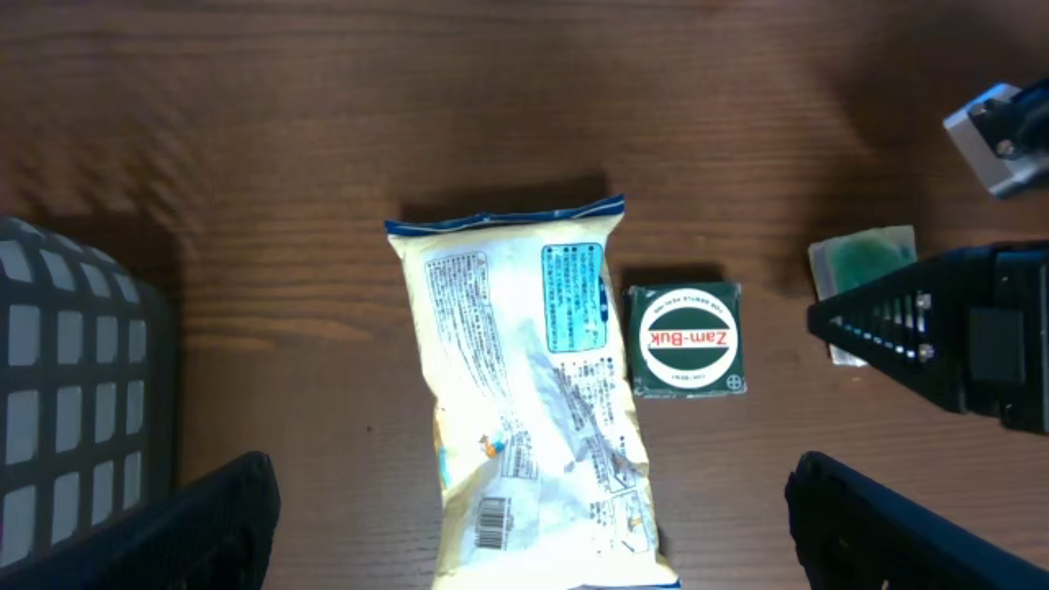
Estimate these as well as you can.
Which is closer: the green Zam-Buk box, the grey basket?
The grey basket.
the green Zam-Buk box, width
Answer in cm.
6.2 cm.
